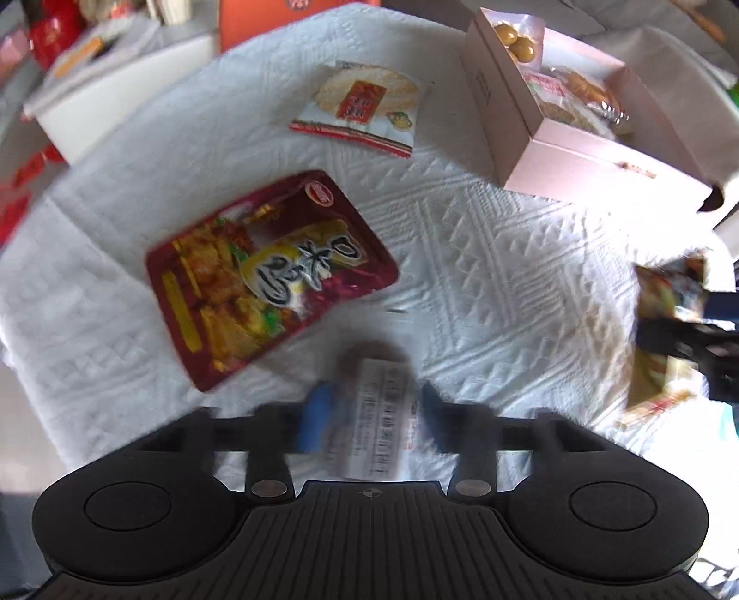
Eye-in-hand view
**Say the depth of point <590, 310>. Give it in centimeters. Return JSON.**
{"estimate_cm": 19.8}

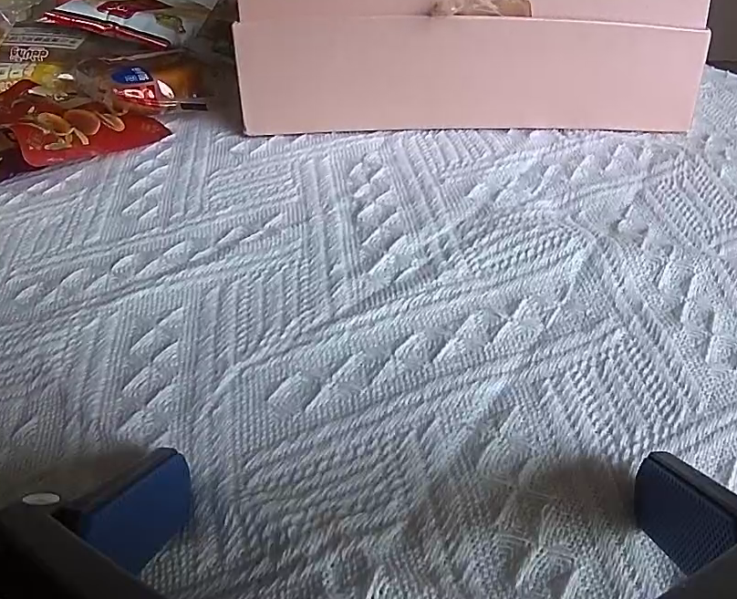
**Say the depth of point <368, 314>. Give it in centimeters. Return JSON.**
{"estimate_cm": 19.6}

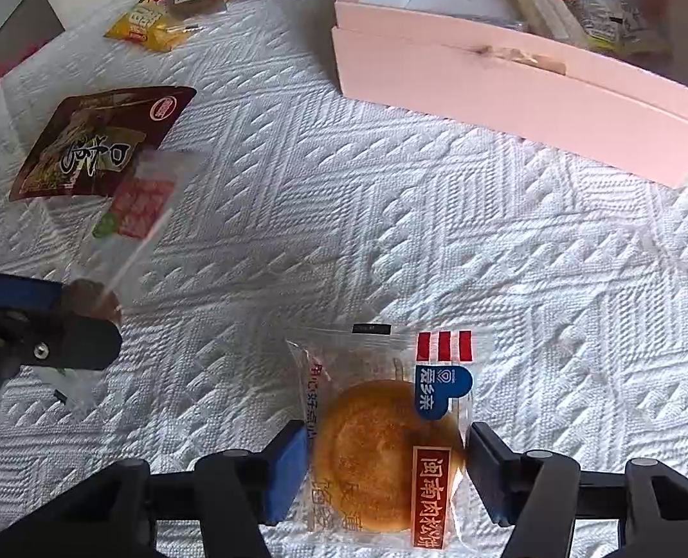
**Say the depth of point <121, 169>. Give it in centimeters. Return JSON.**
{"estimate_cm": 26.7}

